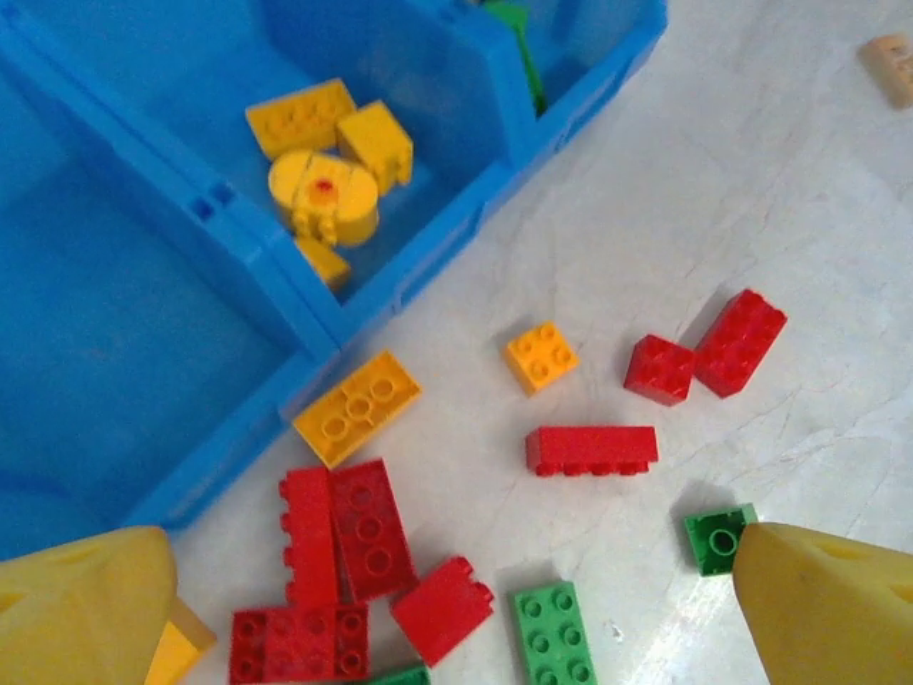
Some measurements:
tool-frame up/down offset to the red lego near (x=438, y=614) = 15 centimetres down
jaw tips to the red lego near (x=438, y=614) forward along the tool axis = 11 centimetres
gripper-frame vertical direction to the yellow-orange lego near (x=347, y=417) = down
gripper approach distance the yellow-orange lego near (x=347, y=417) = 18 centimetres
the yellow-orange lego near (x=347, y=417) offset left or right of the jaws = 5 centimetres to the left
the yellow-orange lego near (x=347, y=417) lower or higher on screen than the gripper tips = higher
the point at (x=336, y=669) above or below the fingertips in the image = below
